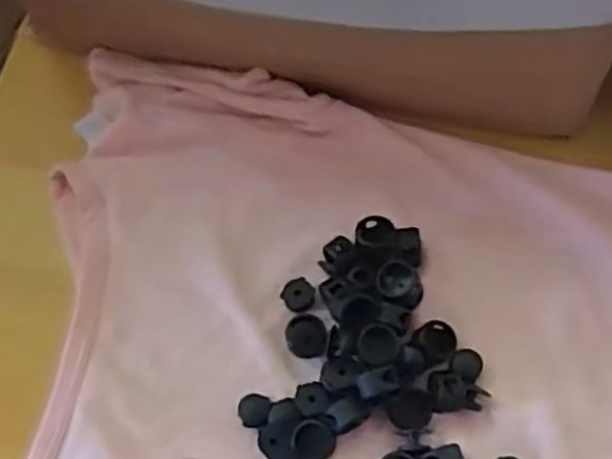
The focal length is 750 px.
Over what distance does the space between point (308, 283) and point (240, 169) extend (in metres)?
0.065

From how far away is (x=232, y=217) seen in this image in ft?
1.113

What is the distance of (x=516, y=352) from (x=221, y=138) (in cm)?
16.2

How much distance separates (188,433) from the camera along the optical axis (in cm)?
29.8

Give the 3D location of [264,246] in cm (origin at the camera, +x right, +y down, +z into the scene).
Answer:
(-1.8, 0.8, 33.2)

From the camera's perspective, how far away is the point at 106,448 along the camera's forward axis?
29.6 centimetres

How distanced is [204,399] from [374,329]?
0.249 feet

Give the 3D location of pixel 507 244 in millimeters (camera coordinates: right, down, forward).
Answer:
(88, 7, 328)

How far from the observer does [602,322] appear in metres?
0.313

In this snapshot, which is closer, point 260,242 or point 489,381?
point 489,381

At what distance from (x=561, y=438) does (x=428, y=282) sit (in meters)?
0.082

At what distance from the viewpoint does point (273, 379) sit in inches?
12.04

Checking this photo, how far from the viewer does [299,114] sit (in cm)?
35.0

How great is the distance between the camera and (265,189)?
13.48 inches

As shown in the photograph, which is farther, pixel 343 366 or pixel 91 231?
pixel 91 231

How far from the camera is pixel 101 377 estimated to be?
30.9cm

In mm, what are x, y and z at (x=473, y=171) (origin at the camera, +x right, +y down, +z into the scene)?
(76, -25, 342)

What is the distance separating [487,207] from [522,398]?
0.281ft

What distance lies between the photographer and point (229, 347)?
1.030 ft

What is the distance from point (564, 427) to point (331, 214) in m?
0.132
